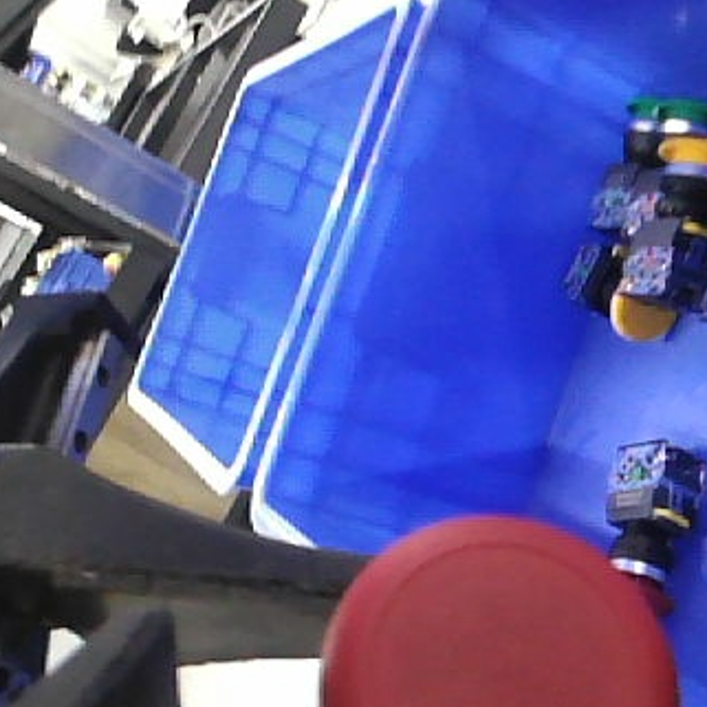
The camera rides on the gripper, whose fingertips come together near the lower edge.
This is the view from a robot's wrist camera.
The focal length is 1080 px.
From the end effector fingertips to the red button located at (501, 690) it is 0.8 centimeters.
